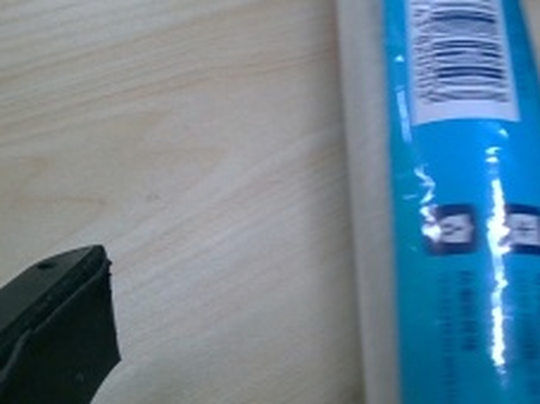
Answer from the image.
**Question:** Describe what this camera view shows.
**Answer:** A shiny blue package runs down the right side of the view, next to a pale edge. The rest is mostly a light surface with a wood grain pattern. A dark piece, probably part of the gripper, pokes in at the lower left.

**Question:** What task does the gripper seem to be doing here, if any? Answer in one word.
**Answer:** Reaching

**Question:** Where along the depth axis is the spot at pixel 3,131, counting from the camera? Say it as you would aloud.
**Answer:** sixteen centimetres

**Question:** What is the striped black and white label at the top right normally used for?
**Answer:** Scanning to identify a product

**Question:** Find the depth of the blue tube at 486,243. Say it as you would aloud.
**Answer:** thirteen centimetres

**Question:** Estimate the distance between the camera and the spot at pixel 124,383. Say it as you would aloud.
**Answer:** fourteen centimetres

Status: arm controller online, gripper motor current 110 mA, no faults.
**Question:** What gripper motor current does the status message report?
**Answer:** The gripper motor current is reported as 110 mA.

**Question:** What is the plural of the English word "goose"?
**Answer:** The plural of "goose" is "geese".

